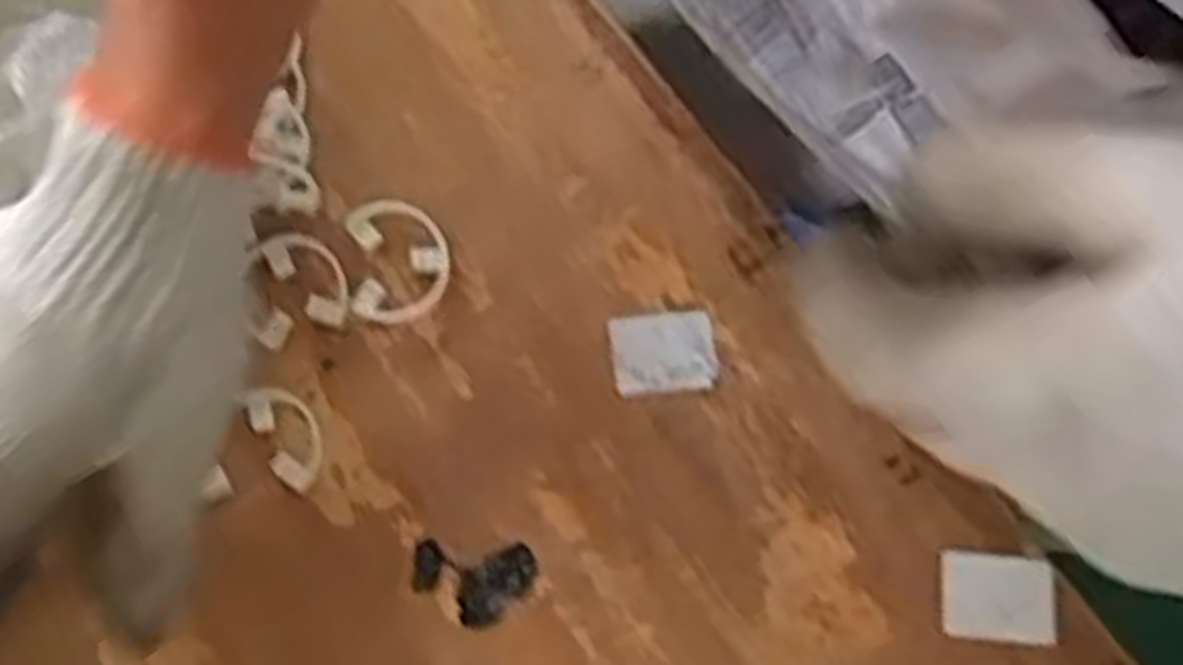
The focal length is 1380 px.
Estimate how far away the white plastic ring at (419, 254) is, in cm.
53.7
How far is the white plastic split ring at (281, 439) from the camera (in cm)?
51.5
